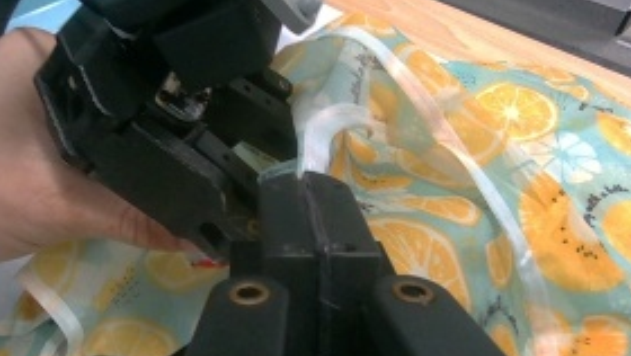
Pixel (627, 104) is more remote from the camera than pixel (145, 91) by 235 millimeters.
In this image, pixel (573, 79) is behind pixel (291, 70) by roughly 144 millimeters.
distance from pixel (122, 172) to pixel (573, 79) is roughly 318 millimeters
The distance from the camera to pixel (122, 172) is 138 millimeters.
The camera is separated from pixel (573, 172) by 292 millimeters.
